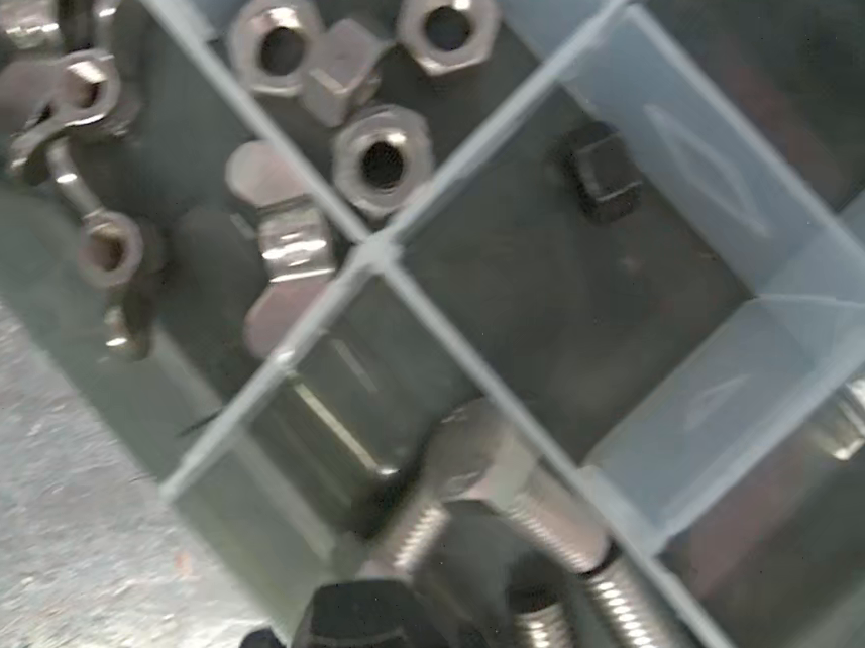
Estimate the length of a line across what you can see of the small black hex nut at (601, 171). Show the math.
True size ≈ 2.3 cm
Edges: (579, 128), (623, 215)
Size in the image = √((623 − 579)² + (215 − 128)²) = 97 px
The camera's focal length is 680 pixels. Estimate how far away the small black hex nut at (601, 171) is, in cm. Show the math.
Depth = focal length × true size / size in the image = 680 × 2.3 / 97 = 16.1 cm
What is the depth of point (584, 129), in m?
0.166
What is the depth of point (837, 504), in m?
0.175
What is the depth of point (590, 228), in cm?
18.0
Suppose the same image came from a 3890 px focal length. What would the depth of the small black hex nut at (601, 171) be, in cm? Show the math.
Depth = focal length × true size / size in the image = 3890 × 2.3 / 97 = 92.2 cm
